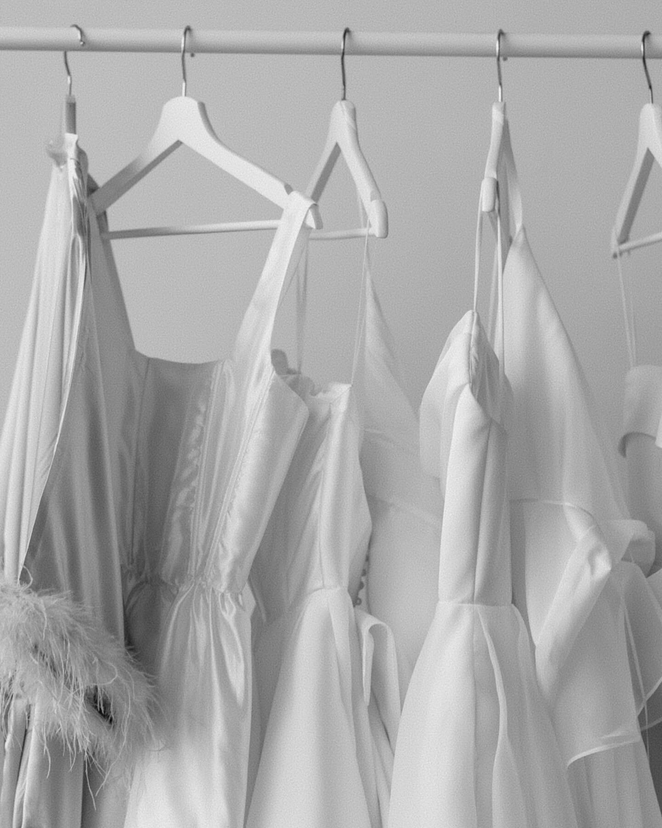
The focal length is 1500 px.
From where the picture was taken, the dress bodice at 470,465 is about 166 cm away.
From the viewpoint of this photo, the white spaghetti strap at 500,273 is 178 cm away.
